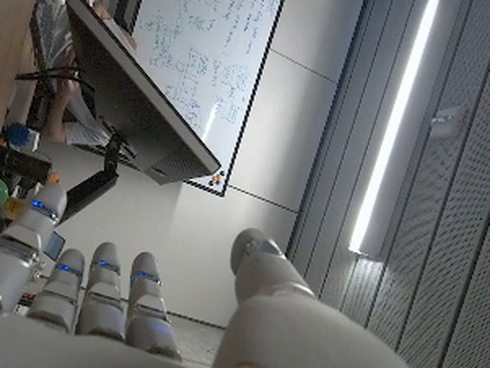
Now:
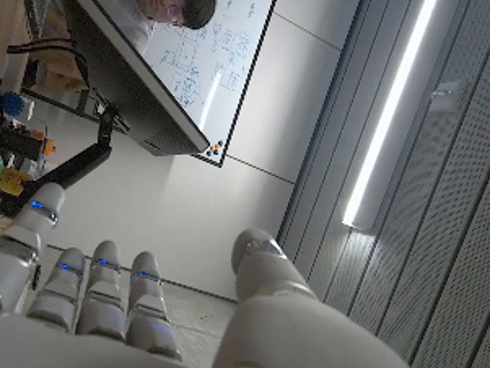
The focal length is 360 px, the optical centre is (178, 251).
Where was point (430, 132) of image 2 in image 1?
[432, 158]
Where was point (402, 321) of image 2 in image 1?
[418, 348]
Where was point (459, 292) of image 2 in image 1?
[477, 317]
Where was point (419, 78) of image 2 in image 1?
[417, 106]
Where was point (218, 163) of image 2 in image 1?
[220, 193]
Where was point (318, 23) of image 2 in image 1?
[313, 58]
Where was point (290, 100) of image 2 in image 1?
[290, 131]
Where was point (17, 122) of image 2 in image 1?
[22, 152]
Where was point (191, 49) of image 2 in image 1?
[192, 84]
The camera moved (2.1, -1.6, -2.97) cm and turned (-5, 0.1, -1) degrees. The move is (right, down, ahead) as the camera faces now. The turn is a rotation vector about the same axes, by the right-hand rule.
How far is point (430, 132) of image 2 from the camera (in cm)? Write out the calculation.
Same point in image 1: (432, 158)
Lens distortion: small, but non-square pixels can throw off triangulation
Depth by eye ≈ 162.5 cm
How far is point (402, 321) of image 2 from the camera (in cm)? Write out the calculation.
Same point in image 1: (418, 348)
Lens distortion: small, but non-square pixels can throw off triangulation
Depth by eye ≈ 153.3 cm
